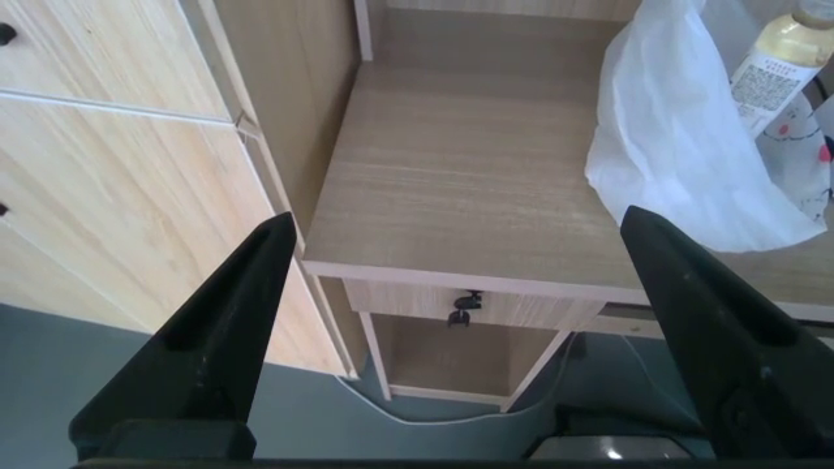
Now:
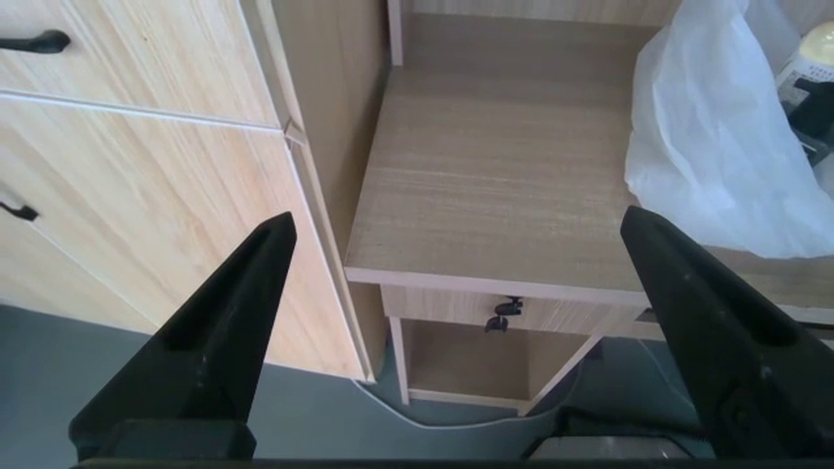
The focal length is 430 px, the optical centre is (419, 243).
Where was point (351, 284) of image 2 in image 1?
[320, 279]
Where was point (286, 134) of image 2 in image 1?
[238, 128]
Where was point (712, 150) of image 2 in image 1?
[666, 144]
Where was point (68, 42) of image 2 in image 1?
[14, 35]
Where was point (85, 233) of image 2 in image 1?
[57, 228]
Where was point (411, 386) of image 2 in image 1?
[391, 382]
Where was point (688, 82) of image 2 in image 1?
[646, 76]
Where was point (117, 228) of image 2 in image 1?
[87, 223]
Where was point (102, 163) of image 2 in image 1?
[64, 157]
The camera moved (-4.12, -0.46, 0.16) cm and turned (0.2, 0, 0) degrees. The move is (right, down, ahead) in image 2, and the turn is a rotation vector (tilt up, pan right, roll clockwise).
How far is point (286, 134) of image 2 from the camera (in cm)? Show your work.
Same point in image 1: (238, 128)
Lens distortion: small
Corrected for the turn = (238, 128) rotated by (-0.2, 0, 0) degrees = (238, 130)
Disparity in x = 238 - 286 = -48 px
Pixels from centre = 238 - 419 = -181 px
Depth = (focal length * move right - pixels from centre * move ahead) / disparity = (430 * (-4.12) - (-181) * 0.16) / (-48) = (-1771.6 - (-28.96)) / (-48) = -1742.64 / (-48) = 36.3 cm
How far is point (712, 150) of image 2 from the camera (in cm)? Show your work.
Same point in image 1: (666, 144)
Lens distortion: small
Corrected for the turn = (666, 144) rotated by (-0.2, 0, 0) degrees = (666, 146)
Disparity in x = 666 - 712 = -46 px
Pixels from centre = 666 - 419 = 247 px
Depth = (focal length * move right - pixels from centre * move ahead) / disparity = (430 * (-4.12) - 247 * 0.16) / (-46) = (-1771.6 - 39.52) / (-46) = -1811.12 / (-46) = 39.4 cm
